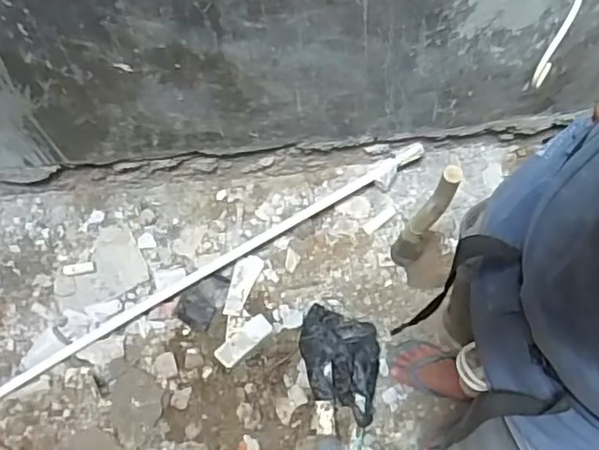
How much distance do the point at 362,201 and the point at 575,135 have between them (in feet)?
3.447

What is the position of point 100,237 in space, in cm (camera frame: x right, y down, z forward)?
(-52.3, 3.2, 160.9)

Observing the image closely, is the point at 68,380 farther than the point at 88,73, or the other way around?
the point at 68,380

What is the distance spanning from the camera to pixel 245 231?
1584 mm

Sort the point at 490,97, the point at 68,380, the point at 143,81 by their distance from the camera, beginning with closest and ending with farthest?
the point at 143,81
the point at 490,97
the point at 68,380

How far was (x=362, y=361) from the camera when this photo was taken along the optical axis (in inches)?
53.23

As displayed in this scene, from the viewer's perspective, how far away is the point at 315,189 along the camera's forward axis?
1618 mm

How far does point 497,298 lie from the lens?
0.503 metres

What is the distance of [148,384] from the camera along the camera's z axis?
1.431 metres

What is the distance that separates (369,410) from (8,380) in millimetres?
849

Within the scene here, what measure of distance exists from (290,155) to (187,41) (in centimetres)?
48.2

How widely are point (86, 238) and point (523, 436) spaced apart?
132.4 centimetres

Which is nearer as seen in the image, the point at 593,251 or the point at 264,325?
the point at 593,251

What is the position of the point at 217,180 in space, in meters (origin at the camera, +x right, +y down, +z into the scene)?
(-0.221, -0.120, 1.625)

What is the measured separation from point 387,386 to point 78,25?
989mm

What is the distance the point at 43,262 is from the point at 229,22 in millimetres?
899

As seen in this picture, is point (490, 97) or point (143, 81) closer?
point (143, 81)

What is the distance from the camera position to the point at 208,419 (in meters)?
1.396

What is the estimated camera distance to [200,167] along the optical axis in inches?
60.78

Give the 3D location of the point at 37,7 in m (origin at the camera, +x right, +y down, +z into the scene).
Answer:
(-0.428, -0.356, 0.994)

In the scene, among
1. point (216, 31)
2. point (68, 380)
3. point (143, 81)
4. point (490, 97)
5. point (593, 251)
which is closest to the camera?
point (593, 251)

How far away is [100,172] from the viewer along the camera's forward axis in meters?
1.552

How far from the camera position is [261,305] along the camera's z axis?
4.899 feet
